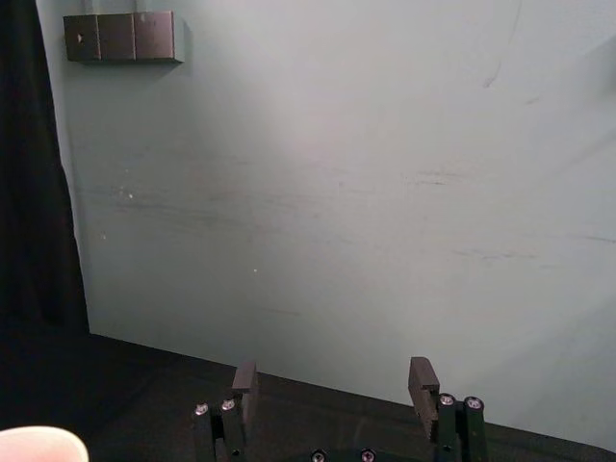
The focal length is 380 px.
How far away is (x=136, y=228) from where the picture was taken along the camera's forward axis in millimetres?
913

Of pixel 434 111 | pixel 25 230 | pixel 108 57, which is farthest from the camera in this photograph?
pixel 25 230

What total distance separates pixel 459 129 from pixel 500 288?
31.0 centimetres

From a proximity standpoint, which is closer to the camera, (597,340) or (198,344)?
(597,340)

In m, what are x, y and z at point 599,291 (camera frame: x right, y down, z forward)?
(0.525, 0.107, 0.676)

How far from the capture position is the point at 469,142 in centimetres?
68.0

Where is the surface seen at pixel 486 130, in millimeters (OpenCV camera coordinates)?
(318, -180, 668)

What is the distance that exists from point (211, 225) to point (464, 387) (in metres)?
0.644

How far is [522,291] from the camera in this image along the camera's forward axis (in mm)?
710

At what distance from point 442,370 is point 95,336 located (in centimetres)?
66.1

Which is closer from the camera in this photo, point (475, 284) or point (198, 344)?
point (475, 284)

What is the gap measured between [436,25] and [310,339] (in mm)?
670

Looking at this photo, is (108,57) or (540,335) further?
(108,57)

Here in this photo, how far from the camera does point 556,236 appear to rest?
675 mm

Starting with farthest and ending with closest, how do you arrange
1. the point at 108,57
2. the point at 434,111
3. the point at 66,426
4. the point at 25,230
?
the point at 25,230, the point at 108,57, the point at 434,111, the point at 66,426

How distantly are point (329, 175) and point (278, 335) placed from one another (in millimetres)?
384

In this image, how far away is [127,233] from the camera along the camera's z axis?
0.923 metres

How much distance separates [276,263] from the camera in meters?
0.833

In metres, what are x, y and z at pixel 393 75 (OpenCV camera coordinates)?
(0.157, -0.286, 0.691)

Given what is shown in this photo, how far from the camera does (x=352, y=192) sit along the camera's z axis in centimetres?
75.6

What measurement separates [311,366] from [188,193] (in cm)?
48.3

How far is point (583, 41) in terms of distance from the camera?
60.4cm

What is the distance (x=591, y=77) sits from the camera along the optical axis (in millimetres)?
611
